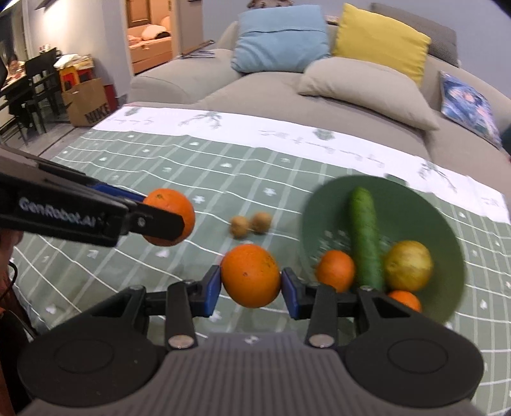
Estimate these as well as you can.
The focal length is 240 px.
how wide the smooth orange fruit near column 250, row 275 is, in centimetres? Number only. 3.3
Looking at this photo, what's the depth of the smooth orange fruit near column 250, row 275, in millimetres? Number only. 128
